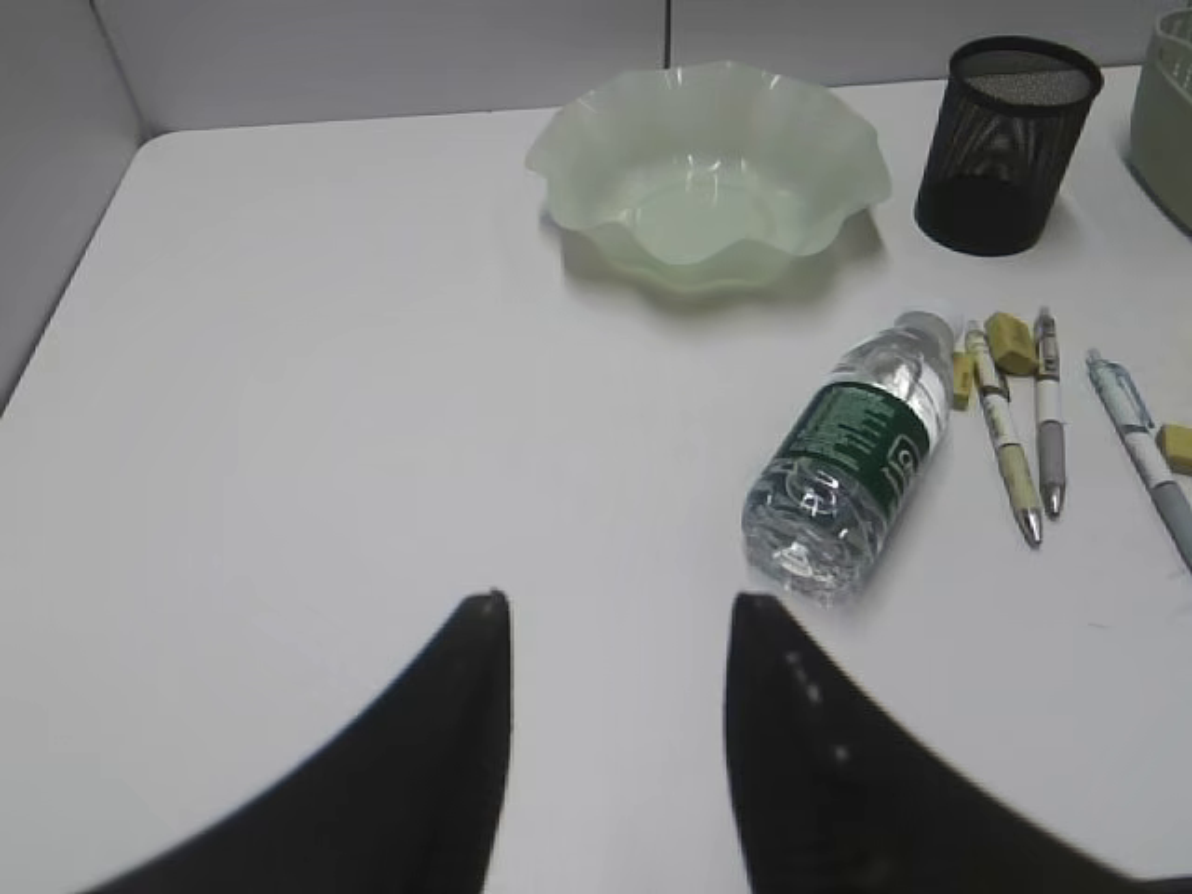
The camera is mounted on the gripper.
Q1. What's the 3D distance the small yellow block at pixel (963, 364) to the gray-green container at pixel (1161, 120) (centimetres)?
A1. 23.4 cm

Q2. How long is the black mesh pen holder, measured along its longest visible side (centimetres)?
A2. 12.4 cm

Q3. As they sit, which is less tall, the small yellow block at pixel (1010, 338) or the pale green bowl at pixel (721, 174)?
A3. the small yellow block

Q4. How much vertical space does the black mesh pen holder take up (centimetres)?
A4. 9.4 cm

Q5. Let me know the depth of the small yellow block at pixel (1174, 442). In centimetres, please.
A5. 43.9 cm

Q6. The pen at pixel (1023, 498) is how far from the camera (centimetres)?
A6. 42.5 cm

